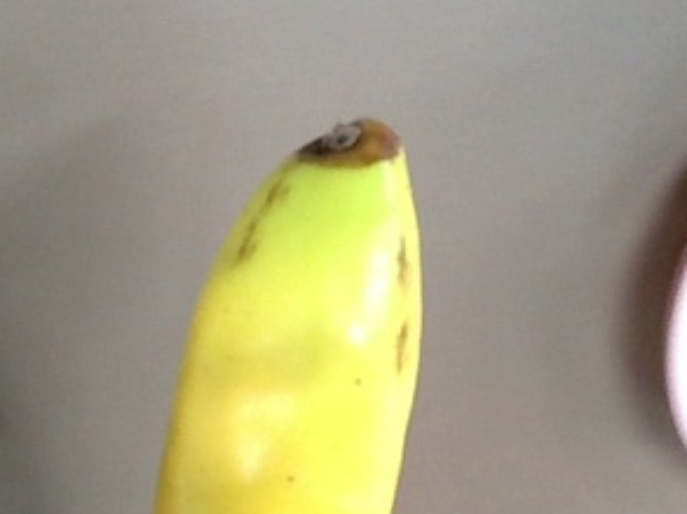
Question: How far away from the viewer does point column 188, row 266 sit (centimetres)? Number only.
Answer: 30.8

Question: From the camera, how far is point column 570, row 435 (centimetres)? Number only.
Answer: 36.8

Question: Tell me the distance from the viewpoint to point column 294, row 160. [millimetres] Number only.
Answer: 134

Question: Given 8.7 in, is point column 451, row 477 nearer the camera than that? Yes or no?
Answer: no

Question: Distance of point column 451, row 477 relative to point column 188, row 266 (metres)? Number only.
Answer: 0.139

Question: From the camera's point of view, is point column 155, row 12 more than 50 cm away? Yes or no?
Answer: no

